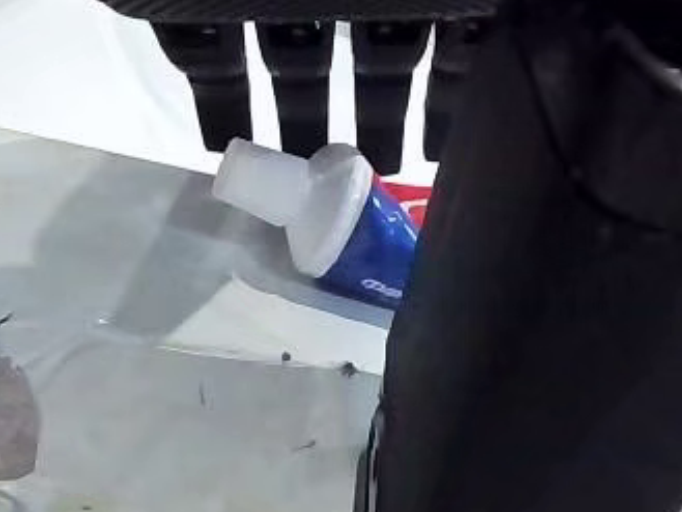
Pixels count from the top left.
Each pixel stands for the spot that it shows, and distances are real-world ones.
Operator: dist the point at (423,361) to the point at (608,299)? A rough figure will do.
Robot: about 2 cm
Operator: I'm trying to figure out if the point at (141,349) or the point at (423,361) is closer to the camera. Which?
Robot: the point at (423,361)
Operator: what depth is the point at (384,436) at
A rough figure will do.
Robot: about 8 cm
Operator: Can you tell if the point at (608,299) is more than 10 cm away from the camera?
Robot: no
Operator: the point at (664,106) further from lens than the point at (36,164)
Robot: no
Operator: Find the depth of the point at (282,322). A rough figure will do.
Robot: about 14 cm
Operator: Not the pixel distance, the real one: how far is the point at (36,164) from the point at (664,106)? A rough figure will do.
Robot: about 16 cm
